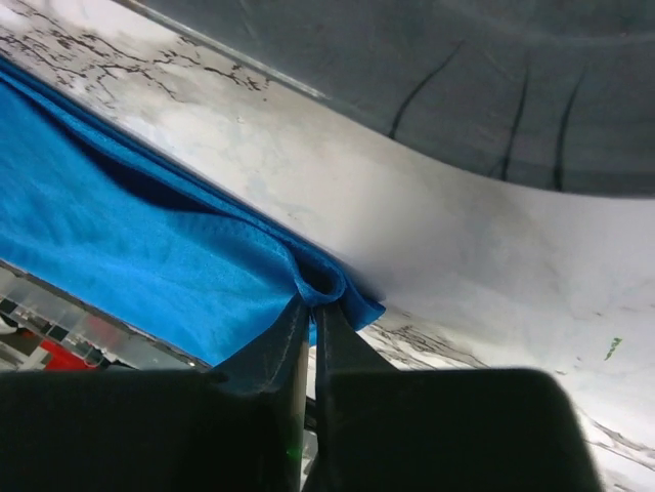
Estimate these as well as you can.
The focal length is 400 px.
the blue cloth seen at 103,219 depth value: 0.178 m
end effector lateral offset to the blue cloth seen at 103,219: Left 0.094 m
